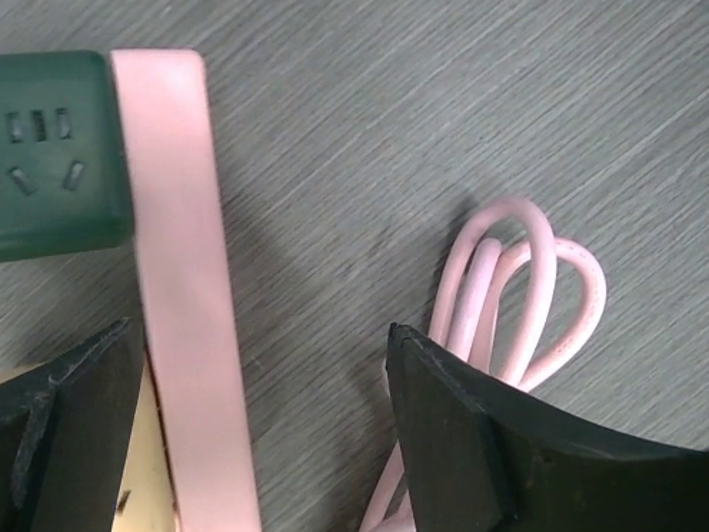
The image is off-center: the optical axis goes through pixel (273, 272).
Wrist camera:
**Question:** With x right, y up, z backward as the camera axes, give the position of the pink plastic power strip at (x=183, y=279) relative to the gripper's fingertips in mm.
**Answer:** (-25, 16, -23)

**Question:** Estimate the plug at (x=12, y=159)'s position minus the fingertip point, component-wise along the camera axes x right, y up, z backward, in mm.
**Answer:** (-67, 48, 1)

